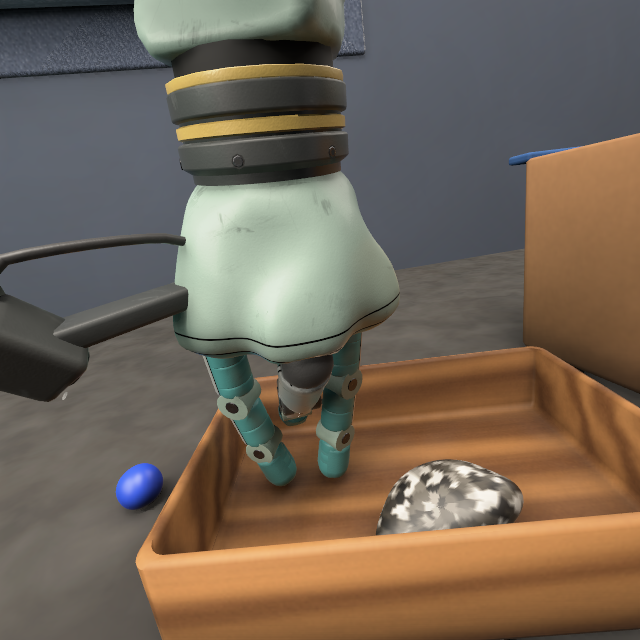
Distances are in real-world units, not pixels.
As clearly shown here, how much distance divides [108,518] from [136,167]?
1.084 metres

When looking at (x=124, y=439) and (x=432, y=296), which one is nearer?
(x=124, y=439)

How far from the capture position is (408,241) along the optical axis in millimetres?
1281

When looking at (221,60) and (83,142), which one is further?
(83,142)

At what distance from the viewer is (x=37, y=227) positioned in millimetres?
1043

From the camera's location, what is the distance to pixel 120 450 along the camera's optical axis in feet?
0.951

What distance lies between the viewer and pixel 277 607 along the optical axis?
0.129 meters

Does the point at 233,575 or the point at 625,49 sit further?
the point at 625,49

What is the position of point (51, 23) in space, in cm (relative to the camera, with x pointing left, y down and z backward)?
(68.1, -75.2, -93.2)

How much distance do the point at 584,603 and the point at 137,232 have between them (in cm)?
121.7

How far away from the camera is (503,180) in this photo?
1.298m

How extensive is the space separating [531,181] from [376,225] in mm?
939

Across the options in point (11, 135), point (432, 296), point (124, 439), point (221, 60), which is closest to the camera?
point (221, 60)

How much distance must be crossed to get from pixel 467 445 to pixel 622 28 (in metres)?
1.755

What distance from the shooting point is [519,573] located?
0.403 ft

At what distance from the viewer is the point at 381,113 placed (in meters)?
1.160

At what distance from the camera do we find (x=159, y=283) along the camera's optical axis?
114.6cm

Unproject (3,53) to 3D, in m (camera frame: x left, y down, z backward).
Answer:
(0.798, -0.672, -0.927)

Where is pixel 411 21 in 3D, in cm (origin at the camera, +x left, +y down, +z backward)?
(-27.7, -90.4, -111.3)

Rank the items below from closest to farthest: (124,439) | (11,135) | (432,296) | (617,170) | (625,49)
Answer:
1. (617,170)
2. (124,439)
3. (432,296)
4. (11,135)
5. (625,49)

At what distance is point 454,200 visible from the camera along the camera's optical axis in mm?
1279

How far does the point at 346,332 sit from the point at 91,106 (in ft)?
4.040

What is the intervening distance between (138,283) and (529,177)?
3.606ft
